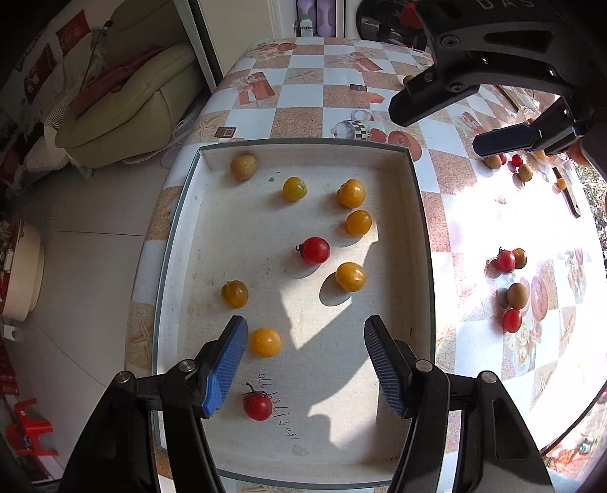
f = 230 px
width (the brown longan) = 2.8 cm.
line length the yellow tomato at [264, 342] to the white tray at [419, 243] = 14.1 cm.
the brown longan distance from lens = 20.5 cm.
